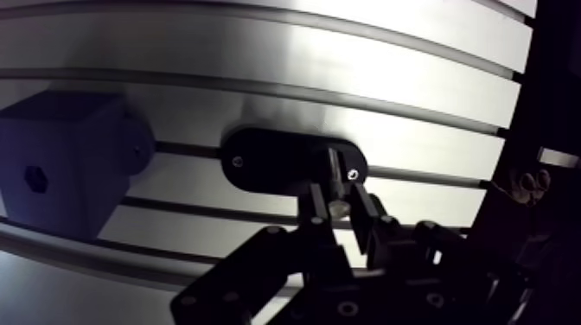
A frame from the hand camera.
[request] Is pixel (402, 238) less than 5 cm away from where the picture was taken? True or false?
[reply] False.
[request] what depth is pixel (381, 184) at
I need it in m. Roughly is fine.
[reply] The depth is 0.25 m.
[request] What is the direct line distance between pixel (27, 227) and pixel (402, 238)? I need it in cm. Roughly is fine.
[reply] Around 33 cm, point to point.
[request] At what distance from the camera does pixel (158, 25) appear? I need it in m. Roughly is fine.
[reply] About 0.19 m.
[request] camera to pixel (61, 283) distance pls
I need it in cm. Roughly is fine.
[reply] Estimated at 27 cm.
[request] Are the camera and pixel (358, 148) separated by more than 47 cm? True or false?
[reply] False.
